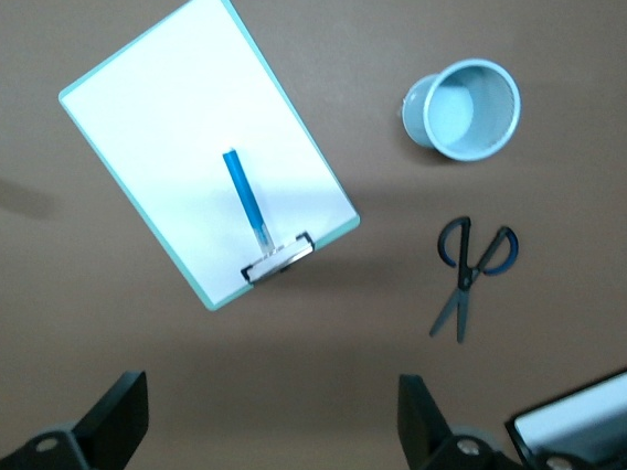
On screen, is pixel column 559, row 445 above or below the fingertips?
below
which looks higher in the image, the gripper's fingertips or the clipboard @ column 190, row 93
the clipboard @ column 190, row 93
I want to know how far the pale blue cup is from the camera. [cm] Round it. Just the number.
48
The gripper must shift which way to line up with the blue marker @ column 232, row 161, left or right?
left
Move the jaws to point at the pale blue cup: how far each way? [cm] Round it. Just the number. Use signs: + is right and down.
[19, -16]
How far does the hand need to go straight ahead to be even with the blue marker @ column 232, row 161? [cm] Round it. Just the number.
33
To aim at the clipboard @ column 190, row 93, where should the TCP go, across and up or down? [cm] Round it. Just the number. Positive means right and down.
[-12, -18]
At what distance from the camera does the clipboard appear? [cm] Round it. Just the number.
48
